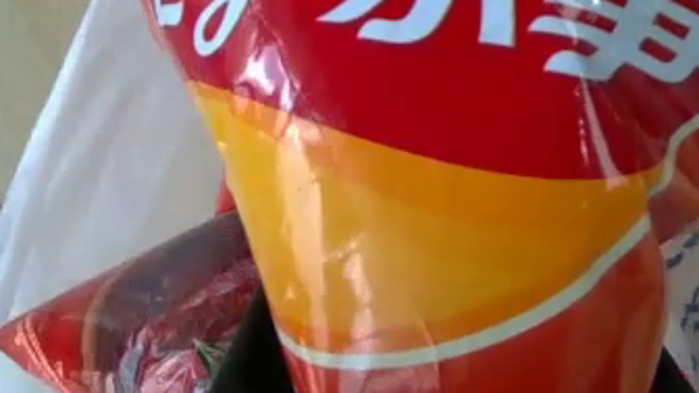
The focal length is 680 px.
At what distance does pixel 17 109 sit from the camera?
1.139ft

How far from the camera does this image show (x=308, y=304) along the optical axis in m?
0.062

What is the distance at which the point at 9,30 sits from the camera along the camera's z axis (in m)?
0.370

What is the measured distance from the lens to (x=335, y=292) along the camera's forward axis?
0.198ft

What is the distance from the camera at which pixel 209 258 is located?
11.1 centimetres

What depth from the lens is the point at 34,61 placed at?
1.182 feet

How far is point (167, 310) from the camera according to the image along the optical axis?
0.108m

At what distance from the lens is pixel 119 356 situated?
111 mm
